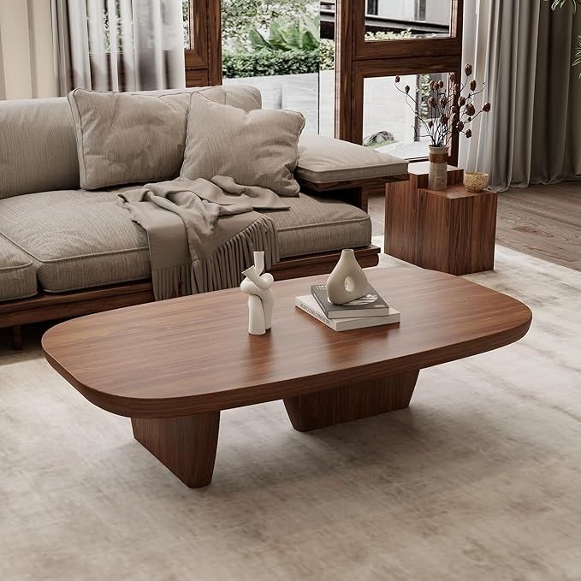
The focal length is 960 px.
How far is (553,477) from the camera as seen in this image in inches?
106

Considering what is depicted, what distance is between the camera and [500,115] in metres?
6.38

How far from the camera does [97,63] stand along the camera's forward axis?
5.20m

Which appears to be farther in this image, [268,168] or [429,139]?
[429,139]

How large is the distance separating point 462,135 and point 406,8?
3.04 feet

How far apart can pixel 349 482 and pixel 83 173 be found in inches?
84.6

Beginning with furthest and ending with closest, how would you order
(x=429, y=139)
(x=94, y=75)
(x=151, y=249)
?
(x=429, y=139) > (x=94, y=75) > (x=151, y=249)

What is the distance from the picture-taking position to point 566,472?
2709 millimetres

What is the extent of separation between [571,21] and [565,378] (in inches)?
149

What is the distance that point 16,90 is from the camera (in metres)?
5.05

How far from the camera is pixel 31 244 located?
145 inches

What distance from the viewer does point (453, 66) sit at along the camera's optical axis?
21.0ft

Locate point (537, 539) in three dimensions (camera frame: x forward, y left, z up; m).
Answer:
(2.37, -0.61, -0.61)

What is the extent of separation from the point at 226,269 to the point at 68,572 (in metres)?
1.86

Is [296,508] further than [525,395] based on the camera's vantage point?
No

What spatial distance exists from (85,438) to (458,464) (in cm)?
112

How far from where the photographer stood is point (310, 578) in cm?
221

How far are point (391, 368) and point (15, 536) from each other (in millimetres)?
1055

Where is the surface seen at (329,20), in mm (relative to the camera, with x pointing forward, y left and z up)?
(5957, -243, 1666)

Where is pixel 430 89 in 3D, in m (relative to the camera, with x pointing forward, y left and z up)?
(6.35, -0.92, 1.32)

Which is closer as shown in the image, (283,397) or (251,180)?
(283,397)

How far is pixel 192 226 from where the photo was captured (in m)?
3.81

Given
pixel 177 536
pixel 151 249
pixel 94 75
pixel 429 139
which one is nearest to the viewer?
pixel 177 536
